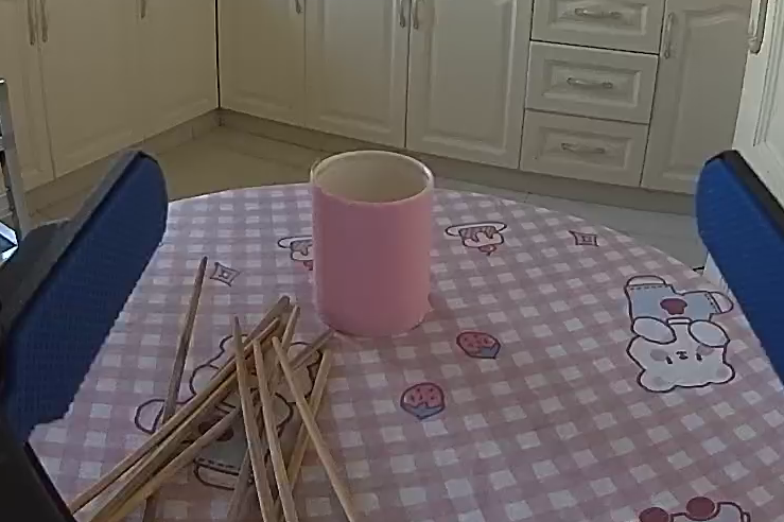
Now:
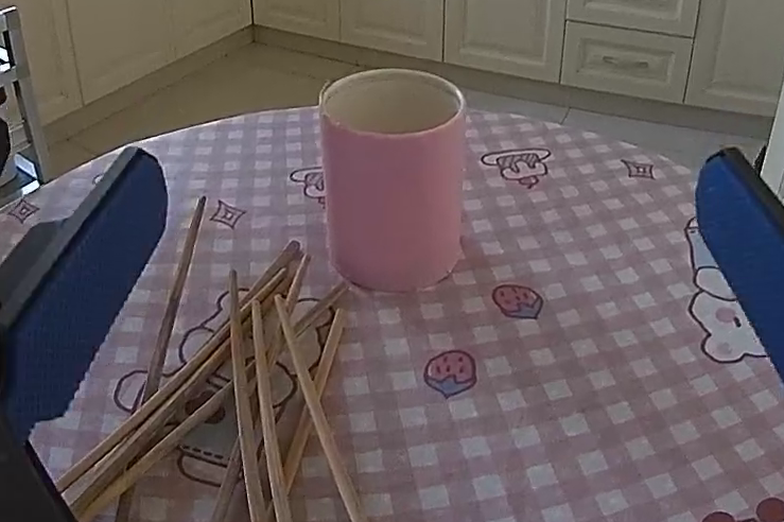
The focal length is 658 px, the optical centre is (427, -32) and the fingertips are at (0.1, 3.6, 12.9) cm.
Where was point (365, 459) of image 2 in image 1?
[354, 467]
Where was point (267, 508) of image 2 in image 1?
[275, 503]
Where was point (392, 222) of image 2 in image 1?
[372, 276]
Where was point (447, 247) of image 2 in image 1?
[418, 301]
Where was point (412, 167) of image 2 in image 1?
[391, 231]
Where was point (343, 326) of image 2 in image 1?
[330, 364]
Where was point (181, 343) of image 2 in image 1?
[191, 377]
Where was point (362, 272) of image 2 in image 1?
[345, 321]
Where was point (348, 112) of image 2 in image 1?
[335, 184]
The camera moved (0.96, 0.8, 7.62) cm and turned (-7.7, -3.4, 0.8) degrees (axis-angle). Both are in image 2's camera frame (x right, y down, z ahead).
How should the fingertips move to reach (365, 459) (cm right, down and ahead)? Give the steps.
Match in image 1: (354, 467)
Lens distortion: too large to triangulate
Depth ~ 23.1 cm
Right of the camera ~ -2.7 cm
Down from the camera ~ 21.9 cm
From the fingertips = (right, down, depth) - fingertips = (-2.7, 21.9, 23.1) - (0.1, 3.6, 12.9) = (-2.8, 18.3, 10.2) cm
Between the fingers? no
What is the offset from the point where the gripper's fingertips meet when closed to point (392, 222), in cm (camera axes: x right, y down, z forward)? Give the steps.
Match in image 1: (372, 276)
Lens distortion: too large to triangulate
Depth ~ 33.4 cm
Right of the camera ~ -1.9 cm
Down from the camera ~ 13.7 cm
From the fingertips = (right, down, depth) - fingertips = (-1.9, 13.7, 33.4) - (0.1, 3.6, 12.9) = (-2.0, 10.1, 20.5) cm
Between the fingers? no
